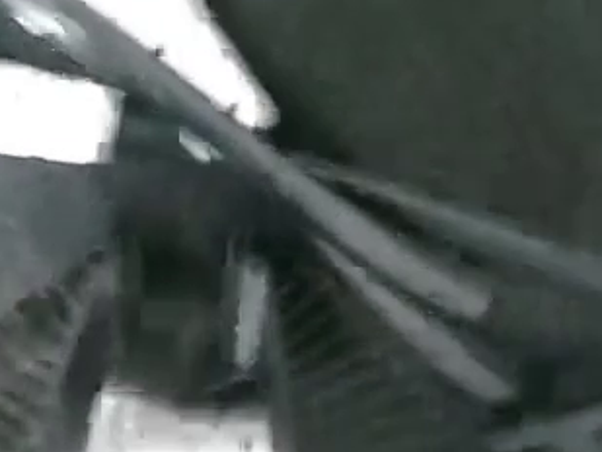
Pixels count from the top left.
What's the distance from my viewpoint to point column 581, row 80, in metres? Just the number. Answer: 0.101
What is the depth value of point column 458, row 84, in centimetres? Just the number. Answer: 10.2
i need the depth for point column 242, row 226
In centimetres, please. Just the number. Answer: 11.0
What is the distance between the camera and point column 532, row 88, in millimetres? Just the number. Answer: 102
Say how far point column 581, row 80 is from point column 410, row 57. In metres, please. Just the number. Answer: 0.019
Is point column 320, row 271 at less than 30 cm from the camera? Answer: Yes
